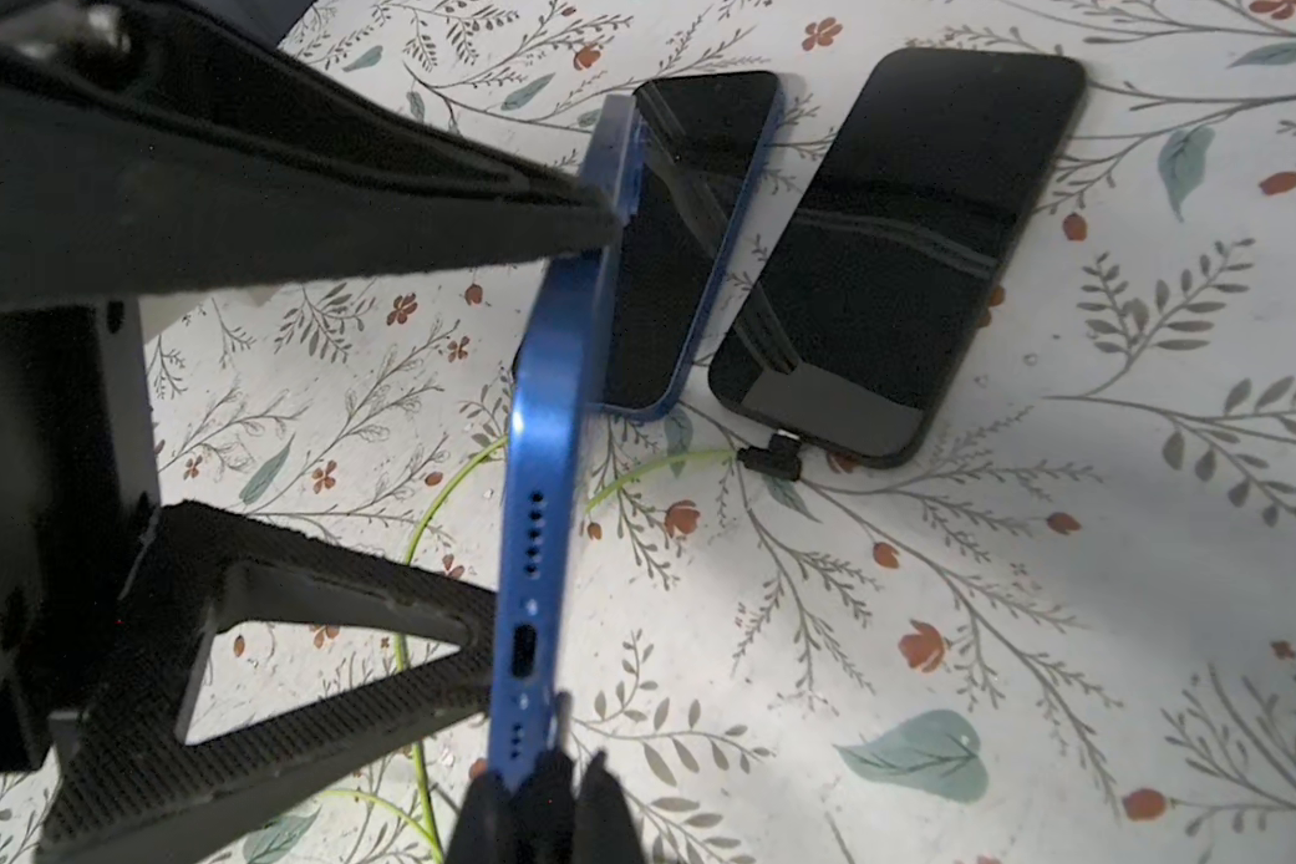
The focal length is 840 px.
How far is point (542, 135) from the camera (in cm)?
39.7
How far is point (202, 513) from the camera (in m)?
0.163
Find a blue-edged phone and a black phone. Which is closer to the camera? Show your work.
Blue-edged phone: at (563, 354), depth ~ 8.9 cm
Black phone: at (837, 359), depth ~ 26.4 cm
Comparison: 8.9 < 26.4
Closer: blue-edged phone
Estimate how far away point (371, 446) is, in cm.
34.5
